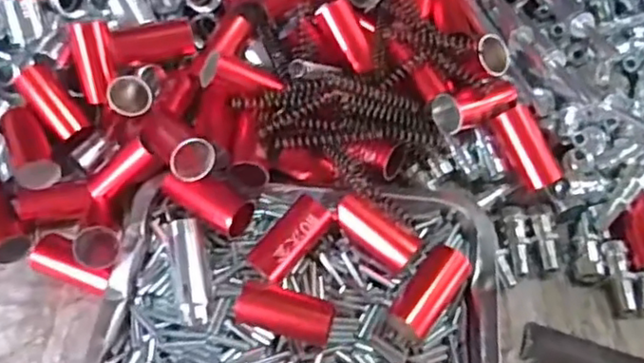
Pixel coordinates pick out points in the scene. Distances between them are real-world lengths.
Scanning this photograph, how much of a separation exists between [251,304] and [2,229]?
20.1 centimetres

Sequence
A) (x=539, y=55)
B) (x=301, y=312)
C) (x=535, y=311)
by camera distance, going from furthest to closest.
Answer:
(x=539, y=55), (x=535, y=311), (x=301, y=312)

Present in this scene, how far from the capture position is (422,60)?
0.462 m

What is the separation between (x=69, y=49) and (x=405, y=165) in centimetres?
27.4

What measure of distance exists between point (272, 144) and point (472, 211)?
152 millimetres

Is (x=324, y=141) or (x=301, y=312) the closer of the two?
(x=301, y=312)

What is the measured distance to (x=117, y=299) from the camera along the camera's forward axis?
0.416 m

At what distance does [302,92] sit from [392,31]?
0.099 m

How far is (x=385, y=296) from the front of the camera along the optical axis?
431 mm

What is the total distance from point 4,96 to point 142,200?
0.562 ft

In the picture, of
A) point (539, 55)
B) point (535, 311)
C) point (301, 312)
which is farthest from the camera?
point (539, 55)

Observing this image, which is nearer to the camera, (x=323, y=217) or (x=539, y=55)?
(x=323, y=217)

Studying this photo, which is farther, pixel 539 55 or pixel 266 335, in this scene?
pixel 539 55

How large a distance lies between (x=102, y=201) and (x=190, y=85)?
111 mm

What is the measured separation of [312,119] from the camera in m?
0.445

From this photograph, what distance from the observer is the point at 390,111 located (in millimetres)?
454

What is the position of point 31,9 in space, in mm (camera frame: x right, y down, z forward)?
(-230, -136, 495)

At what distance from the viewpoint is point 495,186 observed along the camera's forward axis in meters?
0.480

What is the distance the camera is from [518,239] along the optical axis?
0.459m

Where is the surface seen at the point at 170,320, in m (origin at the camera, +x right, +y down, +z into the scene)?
(-0.102, 0.094, 0.420)

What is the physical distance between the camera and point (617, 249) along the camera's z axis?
0.451m

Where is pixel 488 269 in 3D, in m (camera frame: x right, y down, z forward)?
(0.113, 0.060, 0.423)

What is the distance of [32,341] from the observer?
42.7cm
